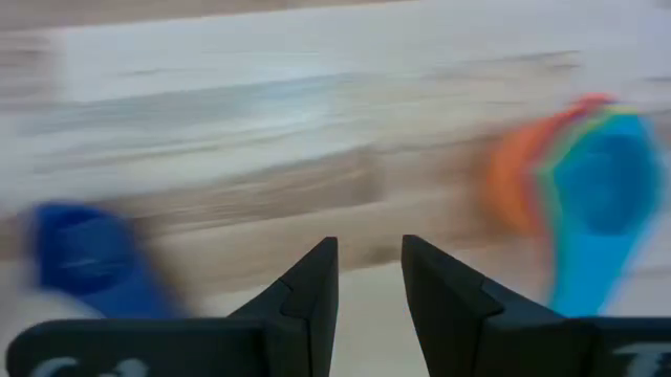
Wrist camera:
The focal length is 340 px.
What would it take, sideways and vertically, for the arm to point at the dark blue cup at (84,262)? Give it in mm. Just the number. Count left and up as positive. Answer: (148, -42)
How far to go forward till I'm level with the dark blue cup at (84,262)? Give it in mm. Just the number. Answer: 60
